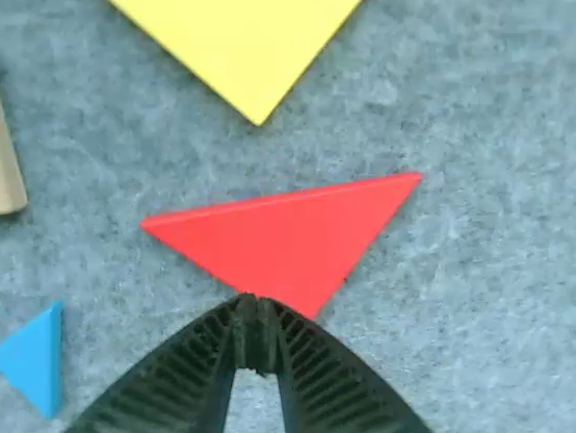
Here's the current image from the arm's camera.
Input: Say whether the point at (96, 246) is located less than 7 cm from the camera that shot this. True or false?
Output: False
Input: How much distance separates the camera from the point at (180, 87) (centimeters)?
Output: 15.4 cm
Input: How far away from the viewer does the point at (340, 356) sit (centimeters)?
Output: 10.1 cm
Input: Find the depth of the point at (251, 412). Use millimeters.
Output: 181 mm
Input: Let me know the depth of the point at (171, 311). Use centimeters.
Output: 17.3 cm
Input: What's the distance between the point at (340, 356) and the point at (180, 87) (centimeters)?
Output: 10.1 cm
